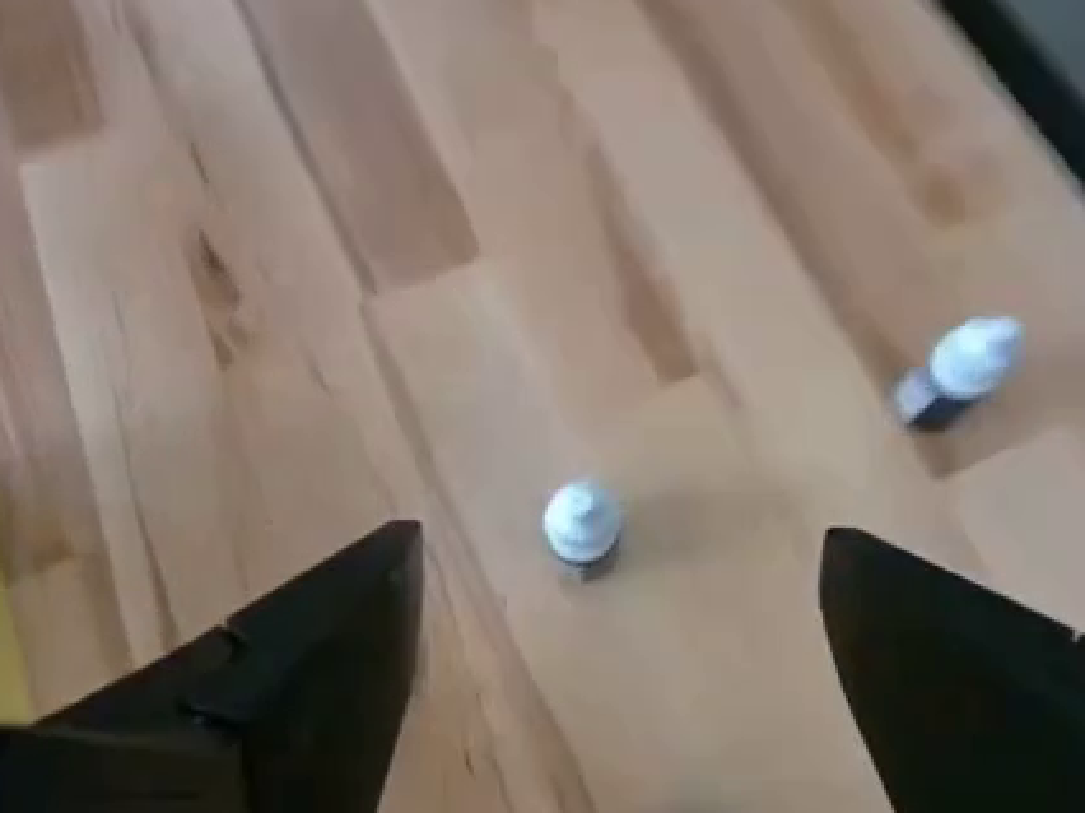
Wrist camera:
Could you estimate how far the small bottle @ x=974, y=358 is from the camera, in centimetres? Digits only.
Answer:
20.1
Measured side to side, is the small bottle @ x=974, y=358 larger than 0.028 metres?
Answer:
No.
